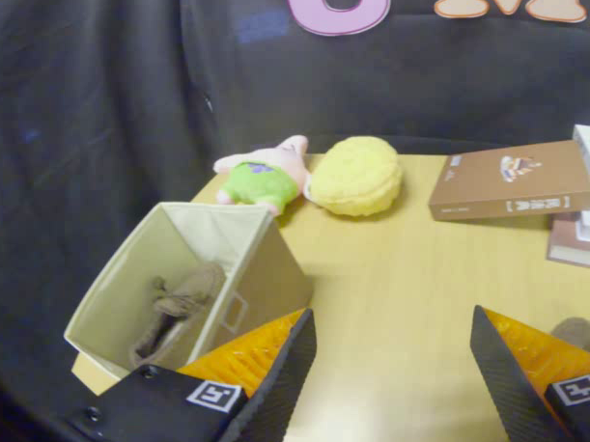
the beige fabric storage box at (x=254, y=289)-to-spot at pixel (x=225, y=144) depth gap: 66 cm
the yellow knitted ball at (x=355, y=176) z distance from camera: 51 cm
viewer distance to the spot at pixel (x=287, y=175): 60 cm
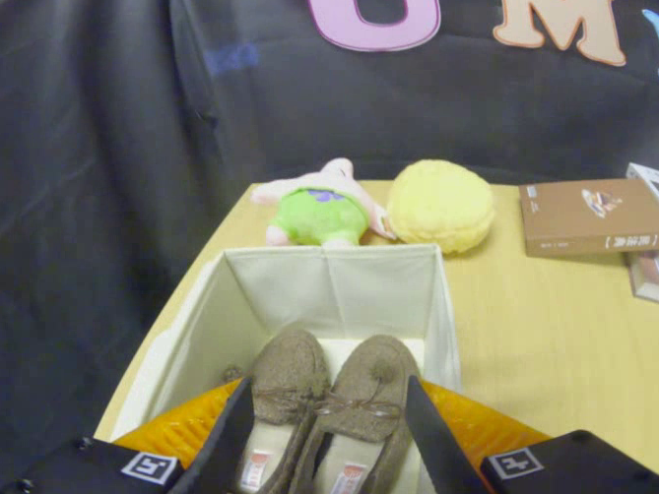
the spot at pixel (x=435, y=431)-to-spot at pixel (x=571, y=346) depth gap: 22 cm
the spot at pixel (x=123, y=127) z distance from camera: 57 cm
viewer distance to the storage box at (x=329, y=291): 31 cm
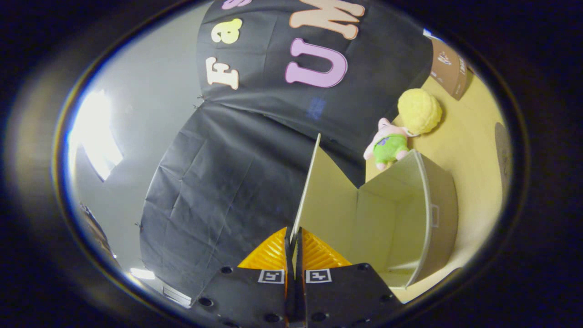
the storage box at (x=410, y=218)-to-spot at pixel (x=361, y=145) depth gap: 59 cm
the spot at pixel (x=238, y=156) z distance from camera: 84 cm
viewer distance to the spot at pixel (x=399, y=116): 50 cm
